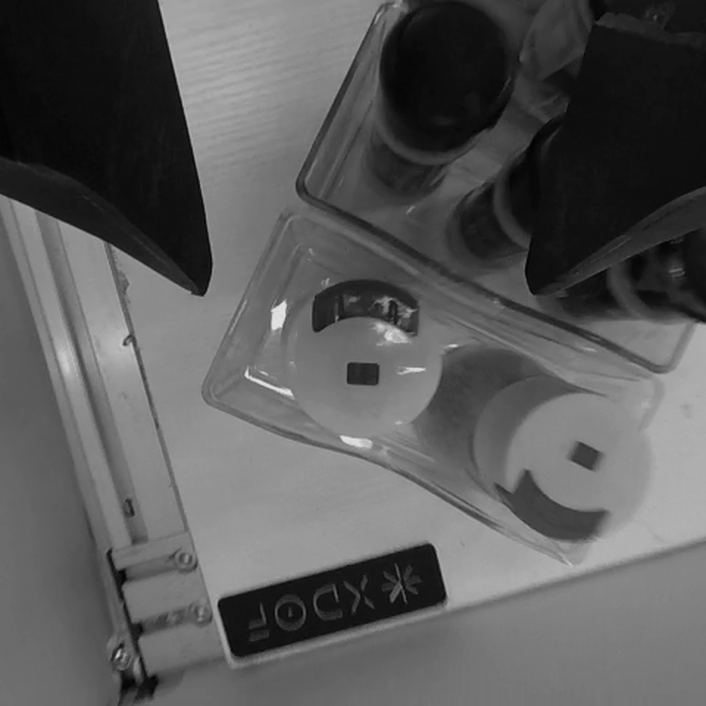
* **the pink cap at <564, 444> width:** 2.3 in
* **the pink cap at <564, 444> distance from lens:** 7.1 in
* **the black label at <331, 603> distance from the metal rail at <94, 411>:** 6.2 in
